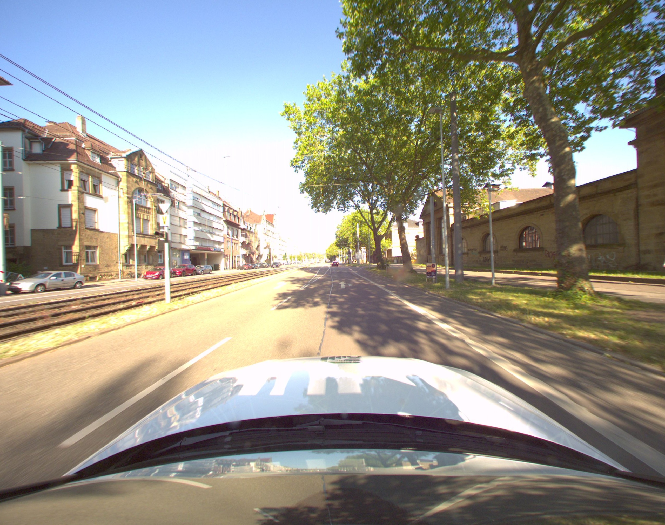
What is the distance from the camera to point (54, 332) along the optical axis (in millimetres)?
5684

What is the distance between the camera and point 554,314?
5.95m

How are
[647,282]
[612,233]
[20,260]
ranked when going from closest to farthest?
[647,282]
[612,233]
[20,260]

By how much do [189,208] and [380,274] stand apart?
37.5 metres

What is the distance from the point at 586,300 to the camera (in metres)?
6.68

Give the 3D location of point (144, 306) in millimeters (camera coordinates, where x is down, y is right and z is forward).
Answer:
(1630, -6973, 9548)

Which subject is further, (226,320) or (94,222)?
(94,222)

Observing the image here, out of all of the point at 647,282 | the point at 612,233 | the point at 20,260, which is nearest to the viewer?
the point at 647,282

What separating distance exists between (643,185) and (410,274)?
13534 millimetres

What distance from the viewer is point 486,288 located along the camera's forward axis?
35.3ft

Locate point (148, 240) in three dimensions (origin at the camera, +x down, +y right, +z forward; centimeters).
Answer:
(-284, -2384, 3326)

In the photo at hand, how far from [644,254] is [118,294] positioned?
91.5 ft

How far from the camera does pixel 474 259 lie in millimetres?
27924

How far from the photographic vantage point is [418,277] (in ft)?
61.5

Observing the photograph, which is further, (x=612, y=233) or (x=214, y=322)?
(x=612, y=233)

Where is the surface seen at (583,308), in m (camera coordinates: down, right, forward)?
(1.11, 6.22, 6.10)

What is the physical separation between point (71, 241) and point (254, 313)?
29355 millimetres

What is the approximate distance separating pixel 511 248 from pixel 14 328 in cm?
2901

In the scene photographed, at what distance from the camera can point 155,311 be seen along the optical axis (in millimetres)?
7683

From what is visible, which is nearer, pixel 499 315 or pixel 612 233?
pixel 499 315

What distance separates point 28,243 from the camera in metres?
24.8

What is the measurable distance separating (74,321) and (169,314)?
2.44 m

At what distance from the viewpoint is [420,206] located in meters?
34.4
